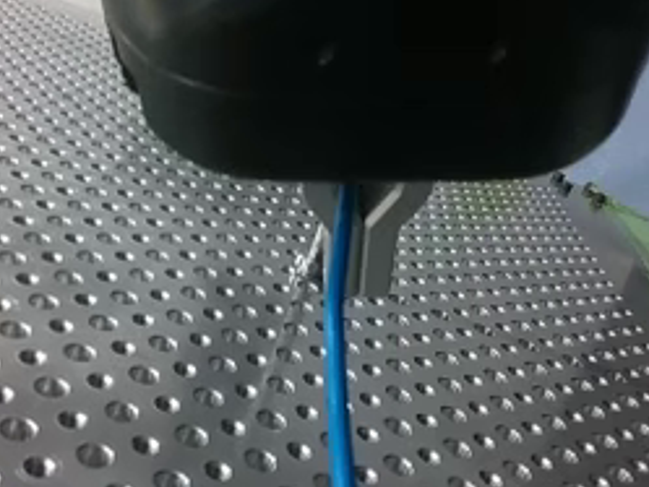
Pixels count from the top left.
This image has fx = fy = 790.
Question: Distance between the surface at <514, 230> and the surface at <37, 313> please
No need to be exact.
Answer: 14 inches

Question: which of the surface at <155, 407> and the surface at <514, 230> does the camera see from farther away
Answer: the surface at <514, 230>

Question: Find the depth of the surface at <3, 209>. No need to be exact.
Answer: 12 inches

